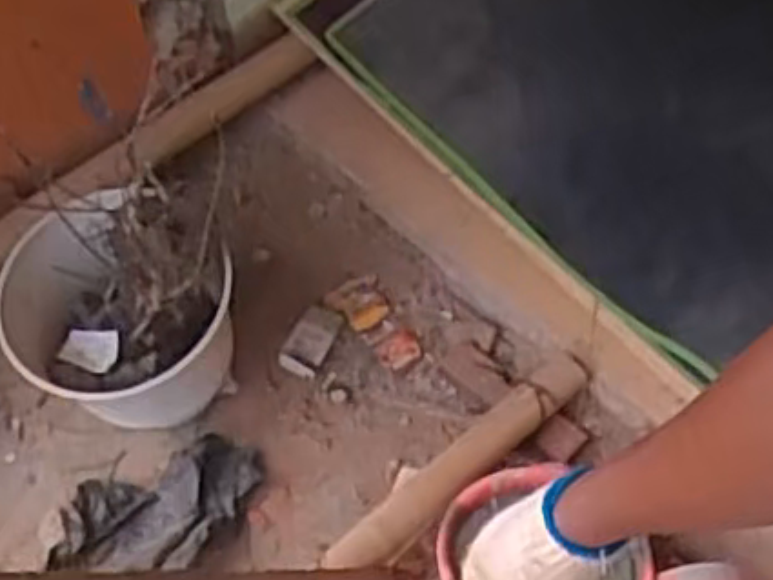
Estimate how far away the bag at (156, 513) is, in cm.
156.6
